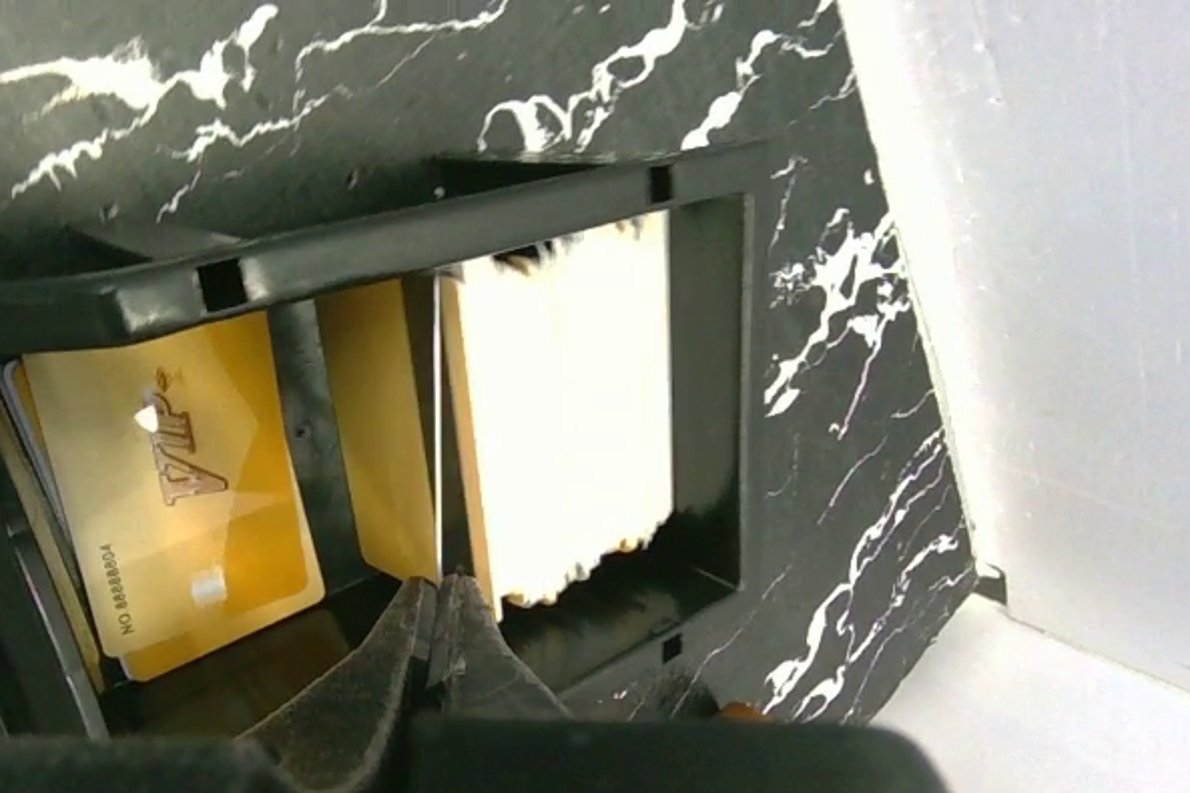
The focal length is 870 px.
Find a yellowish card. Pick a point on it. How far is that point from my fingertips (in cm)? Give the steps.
Where the fingertips would meet: at (437, 594), depth: about 14.9 cm
Yellowish card: at (159, 410), depth: about 19.9 cm
Ahead = object depth - fingertip depth = 19.9 - 14.9 = 5.0 cm
Right of the fingertips: about -6.6 cm
Down from the fingertips: about -3.6 cm
Straight-line distance = sqrt(ahead^2 + right^2 + down^2) = sqrt(5.0^2 + (-6.6)^2 + (-3.6)^2) = 9.0 cm
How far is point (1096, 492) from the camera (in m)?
0.415
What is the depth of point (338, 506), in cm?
23.9
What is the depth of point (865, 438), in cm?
38.4
